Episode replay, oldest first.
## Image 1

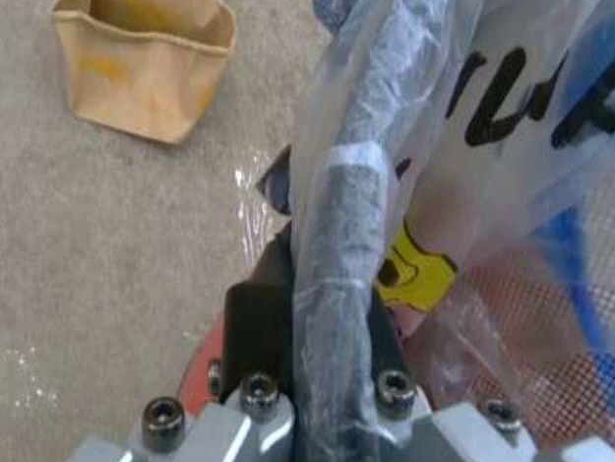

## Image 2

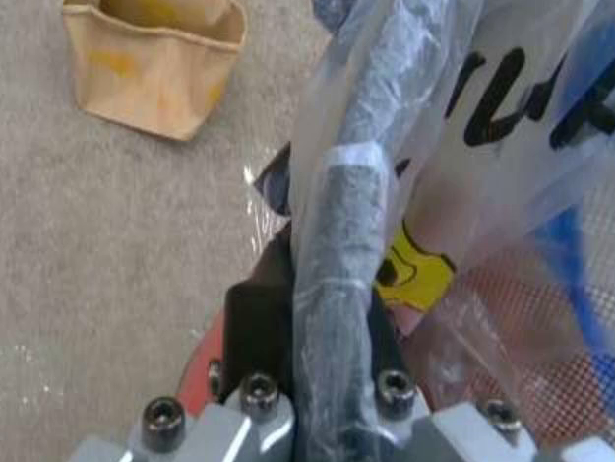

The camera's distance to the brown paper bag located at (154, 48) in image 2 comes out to 45.8 centimetres.
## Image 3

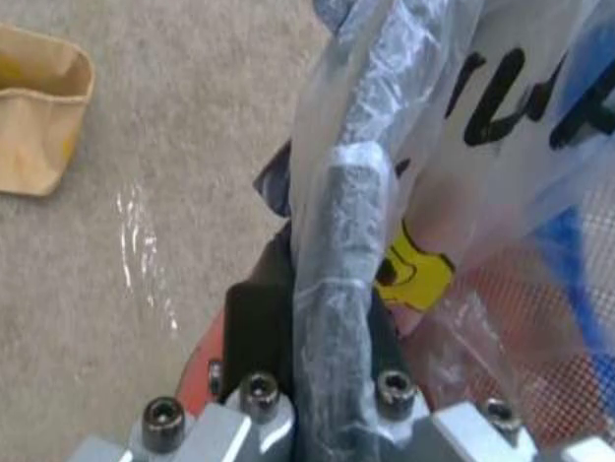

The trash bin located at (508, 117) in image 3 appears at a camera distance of 15.7 centimetres.
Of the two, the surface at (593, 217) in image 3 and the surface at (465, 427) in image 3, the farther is the surface at (593, 217) in image 3.
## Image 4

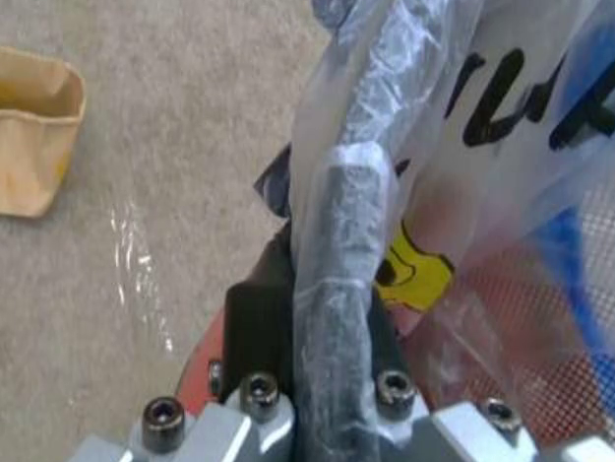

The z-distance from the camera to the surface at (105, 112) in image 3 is 54.4 centimetres.
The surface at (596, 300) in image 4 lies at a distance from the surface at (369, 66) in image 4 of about 16.1 centimetres.
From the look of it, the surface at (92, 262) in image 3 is 47.0 centimetres from the camera.
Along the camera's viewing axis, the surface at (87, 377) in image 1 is 38.1 centimetres out.
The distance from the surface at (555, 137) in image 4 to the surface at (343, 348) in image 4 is 11.3 centimetres.
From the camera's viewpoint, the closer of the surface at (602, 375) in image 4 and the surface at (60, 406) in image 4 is the surface at (602, 375) in image 4.
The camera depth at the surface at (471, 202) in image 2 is 17.9 centimetres.
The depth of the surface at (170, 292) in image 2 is 42.9 centimetres.
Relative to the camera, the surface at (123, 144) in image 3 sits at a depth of 53.8 centimetres.
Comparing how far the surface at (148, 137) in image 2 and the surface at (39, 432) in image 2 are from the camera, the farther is the surface at (148, 137) in image 2.
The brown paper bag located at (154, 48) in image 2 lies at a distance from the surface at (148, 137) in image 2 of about 6.4 centimetres.
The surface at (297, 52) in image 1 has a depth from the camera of 60.2 centimetres.
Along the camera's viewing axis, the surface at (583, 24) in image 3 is 14.3 centimetres out.
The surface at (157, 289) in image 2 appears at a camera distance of 42.5 centimetres.
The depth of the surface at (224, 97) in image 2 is 52.9 centimetres.
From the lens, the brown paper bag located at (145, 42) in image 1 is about 45.8 centimetres away.
